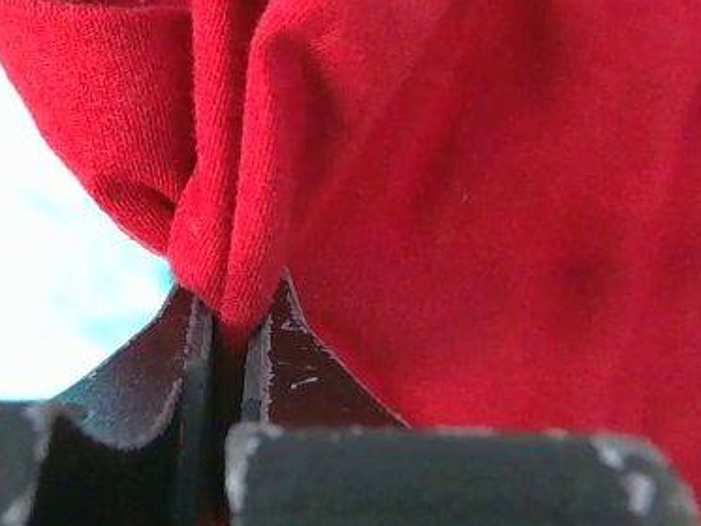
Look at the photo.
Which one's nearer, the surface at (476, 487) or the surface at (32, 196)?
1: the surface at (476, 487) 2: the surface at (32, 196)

1

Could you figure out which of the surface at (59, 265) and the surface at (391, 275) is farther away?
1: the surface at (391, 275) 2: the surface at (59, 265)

2

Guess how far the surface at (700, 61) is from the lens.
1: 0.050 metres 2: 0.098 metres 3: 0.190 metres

3

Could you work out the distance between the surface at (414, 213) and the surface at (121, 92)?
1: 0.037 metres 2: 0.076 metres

2

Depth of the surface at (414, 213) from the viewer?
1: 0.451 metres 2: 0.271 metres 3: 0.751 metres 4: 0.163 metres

4

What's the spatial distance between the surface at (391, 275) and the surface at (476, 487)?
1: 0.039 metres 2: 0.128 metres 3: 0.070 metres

2

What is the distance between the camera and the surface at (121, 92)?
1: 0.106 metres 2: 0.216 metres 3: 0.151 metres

1

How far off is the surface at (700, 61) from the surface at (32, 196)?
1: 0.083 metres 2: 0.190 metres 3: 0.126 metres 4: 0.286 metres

2

